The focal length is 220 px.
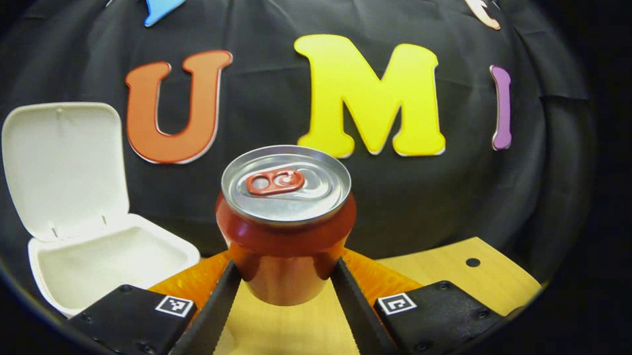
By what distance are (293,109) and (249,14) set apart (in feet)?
1.076

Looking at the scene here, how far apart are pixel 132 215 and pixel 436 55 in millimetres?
745

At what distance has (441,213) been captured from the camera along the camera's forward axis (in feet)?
1.615

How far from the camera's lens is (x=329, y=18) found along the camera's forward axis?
369 millimetres

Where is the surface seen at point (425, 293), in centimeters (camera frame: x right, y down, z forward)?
(5.1, 6.0, 7.3)

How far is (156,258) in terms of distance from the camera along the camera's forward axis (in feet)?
0.731

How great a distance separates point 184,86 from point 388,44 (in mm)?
499

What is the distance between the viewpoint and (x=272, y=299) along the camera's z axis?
123mm

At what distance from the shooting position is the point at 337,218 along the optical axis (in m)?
0.091

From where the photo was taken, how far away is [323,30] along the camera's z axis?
14.73 inches

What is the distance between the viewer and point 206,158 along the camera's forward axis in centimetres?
41.1

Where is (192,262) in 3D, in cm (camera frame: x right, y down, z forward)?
(-11.6, 9.7, 16.5)

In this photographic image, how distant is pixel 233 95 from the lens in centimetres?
39.4

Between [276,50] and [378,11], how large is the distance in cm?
31.4

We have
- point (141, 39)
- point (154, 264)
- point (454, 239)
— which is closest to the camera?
point (154, 264)

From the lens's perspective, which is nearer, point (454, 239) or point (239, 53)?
point (239, 53)

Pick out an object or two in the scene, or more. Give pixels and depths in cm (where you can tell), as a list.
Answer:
- open plastic bin (92, 250)
- glossy red metal pop can (286, 250): 8.2 cm

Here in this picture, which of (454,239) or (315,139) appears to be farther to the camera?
(454,239)
